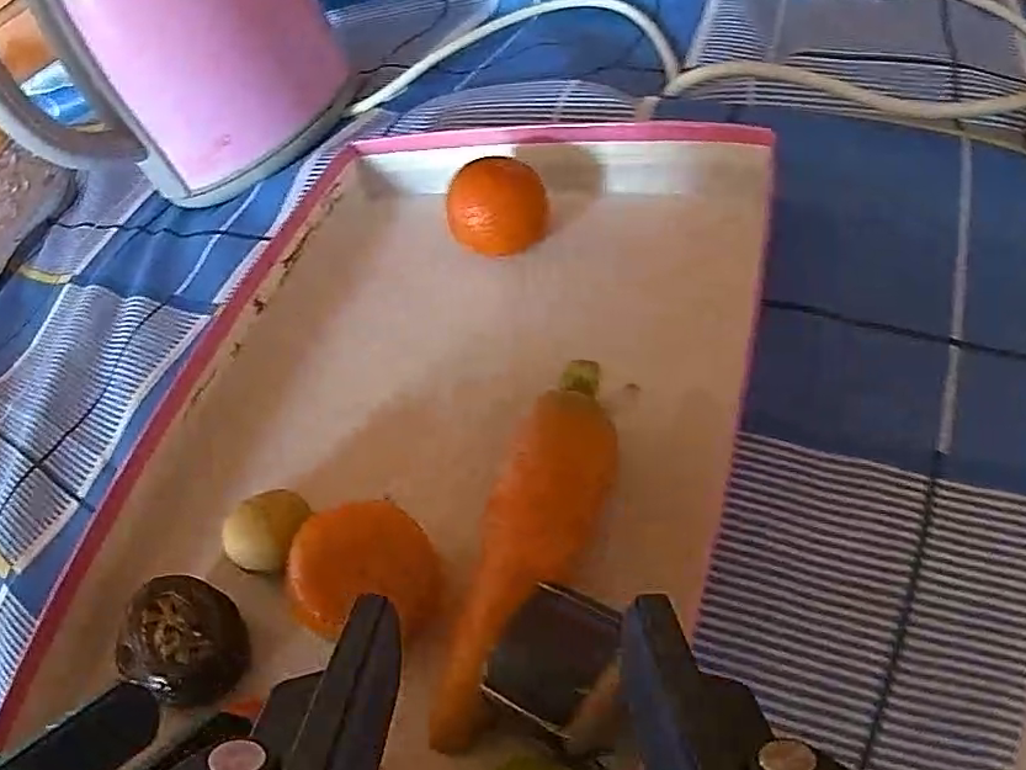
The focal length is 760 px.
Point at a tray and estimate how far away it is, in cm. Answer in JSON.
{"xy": [365, 338], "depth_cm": 27.9}
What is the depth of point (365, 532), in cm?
18.8
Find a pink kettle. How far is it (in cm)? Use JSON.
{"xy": [173, 4], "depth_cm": 31.5}
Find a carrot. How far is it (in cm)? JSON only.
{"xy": [557, 477], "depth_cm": 18.9}
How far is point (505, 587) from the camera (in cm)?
17.6
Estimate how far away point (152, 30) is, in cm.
31.9
